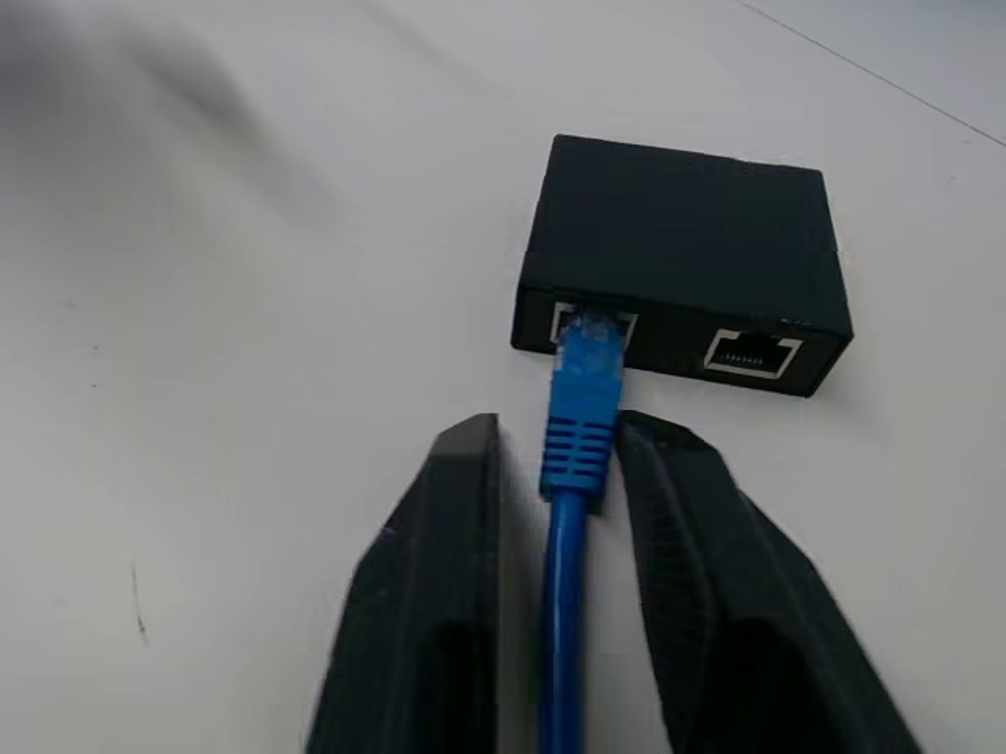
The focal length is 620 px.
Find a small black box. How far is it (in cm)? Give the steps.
Location: (711, 252)
Edges: (529, 237), (843, 288)
Size in pixels = √((843 - 529)² + (288 - 237)²) = 318 px
Physical size ≈ 5.6 cm
Depth = focal length × physical size / size in pixels = 620 × 5.6 / 318 = 10.9 cm
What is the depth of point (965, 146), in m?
0.18
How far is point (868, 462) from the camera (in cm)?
11.3
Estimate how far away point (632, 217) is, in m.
0.11
